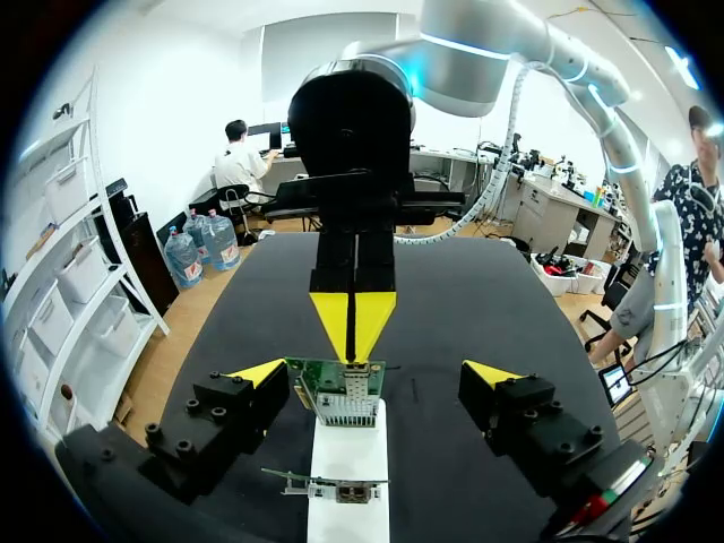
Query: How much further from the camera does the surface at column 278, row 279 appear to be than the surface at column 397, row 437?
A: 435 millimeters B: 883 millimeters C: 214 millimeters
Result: C: 214 millimeters
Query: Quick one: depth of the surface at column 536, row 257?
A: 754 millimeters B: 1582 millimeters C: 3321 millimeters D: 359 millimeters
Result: B: 1582 millimeters
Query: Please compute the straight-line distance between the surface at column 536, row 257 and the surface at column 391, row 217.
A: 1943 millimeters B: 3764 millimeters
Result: A: 1943 millimeters
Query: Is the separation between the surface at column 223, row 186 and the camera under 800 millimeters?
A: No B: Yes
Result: A: No
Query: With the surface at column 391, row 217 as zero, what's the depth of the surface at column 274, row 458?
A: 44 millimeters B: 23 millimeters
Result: A: 44 millimeters
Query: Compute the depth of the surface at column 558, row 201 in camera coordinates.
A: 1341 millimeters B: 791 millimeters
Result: A: 1341 millimeters
